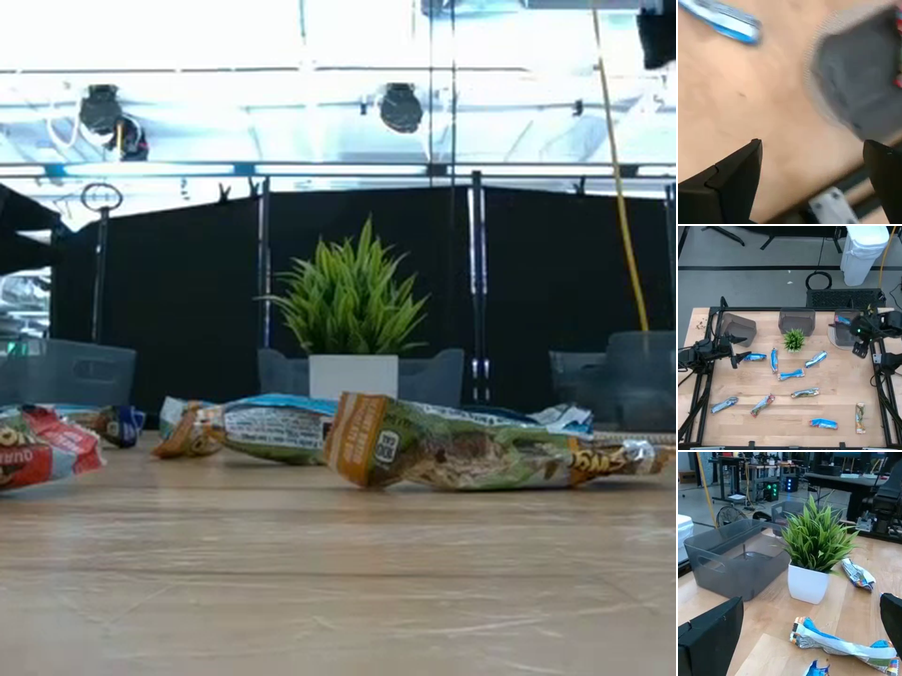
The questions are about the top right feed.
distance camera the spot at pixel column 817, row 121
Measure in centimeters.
31.7 centimeters
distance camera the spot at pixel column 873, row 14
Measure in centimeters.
30.1 centimeters
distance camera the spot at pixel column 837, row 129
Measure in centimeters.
32.1 centimeters
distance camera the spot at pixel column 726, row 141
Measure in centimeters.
31.0 centimeters
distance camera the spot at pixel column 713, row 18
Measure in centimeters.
27.0 centimeters
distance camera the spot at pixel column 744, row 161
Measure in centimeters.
7.7 centimeters
